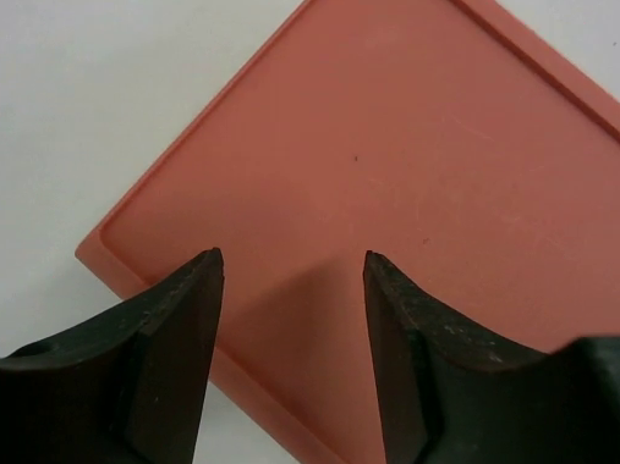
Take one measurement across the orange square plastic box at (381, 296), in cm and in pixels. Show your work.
Real size ≈ 18.2 cm
Endpoints: (261, 427), (585, 76)
Size in pixels = √((585 - 261)² + (427 - 76)²) = 478 px
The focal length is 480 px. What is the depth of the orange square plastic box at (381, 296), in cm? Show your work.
Depth = focal length · real size / size in pixels = 480 · 18.2 / 478 = 18.3 cm
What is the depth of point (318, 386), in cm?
17.6
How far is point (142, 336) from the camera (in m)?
0.08
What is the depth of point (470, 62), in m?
0.19
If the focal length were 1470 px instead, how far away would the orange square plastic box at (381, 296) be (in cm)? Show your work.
Depth = focal length · real size / size in pixels = 1470 · 18.2 / 478 = 56.0 cm
